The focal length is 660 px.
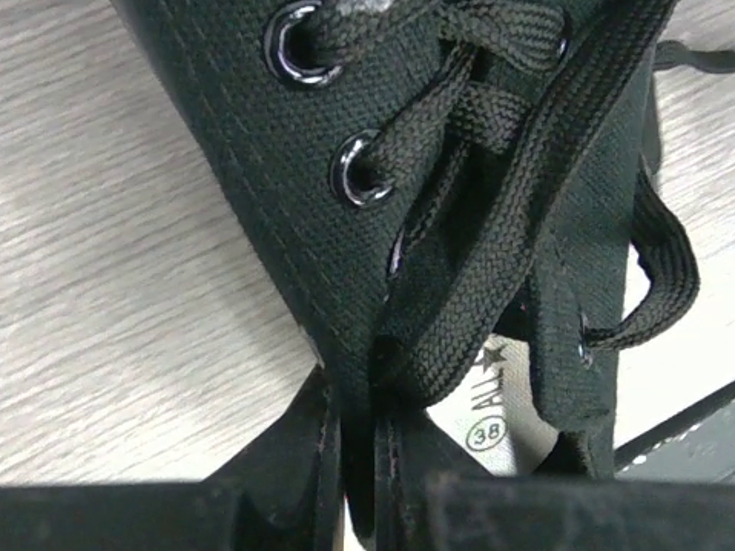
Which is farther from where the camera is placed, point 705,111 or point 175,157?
point 705,111

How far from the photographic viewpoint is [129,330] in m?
0.19

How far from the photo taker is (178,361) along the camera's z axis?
199 millimetres

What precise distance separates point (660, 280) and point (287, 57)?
0.09 metres

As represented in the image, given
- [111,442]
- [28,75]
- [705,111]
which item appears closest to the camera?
[28,75]

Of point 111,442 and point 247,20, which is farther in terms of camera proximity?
point 111,442

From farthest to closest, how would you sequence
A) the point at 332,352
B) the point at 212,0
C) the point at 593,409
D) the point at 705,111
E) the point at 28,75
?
the point at 705,111, the point at 28,75, the point at 593,409, the point at 332,352, the point at 212,0

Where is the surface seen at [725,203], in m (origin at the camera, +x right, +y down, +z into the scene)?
(0.139, -0.028, 0.257)

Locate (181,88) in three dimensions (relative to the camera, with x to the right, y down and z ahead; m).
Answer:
(-0.021, -0.021, 0.076)

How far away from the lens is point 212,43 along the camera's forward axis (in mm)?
72

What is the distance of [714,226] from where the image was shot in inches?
10.22

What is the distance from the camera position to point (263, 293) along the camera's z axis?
0.20m

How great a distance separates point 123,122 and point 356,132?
0.11 metres

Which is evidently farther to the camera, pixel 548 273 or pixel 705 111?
pixel 705 111

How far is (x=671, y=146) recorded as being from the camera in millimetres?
238

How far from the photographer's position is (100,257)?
0.18 metres

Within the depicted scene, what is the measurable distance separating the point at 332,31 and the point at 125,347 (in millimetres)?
145

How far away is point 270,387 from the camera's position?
0.21 meters

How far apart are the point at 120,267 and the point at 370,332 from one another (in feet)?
0.37

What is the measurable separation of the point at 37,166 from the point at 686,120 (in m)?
0.21

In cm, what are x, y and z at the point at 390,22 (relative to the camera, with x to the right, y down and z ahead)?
(0.3, -2.9, 7.6)

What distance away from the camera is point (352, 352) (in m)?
0.10

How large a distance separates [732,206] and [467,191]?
0.21 m
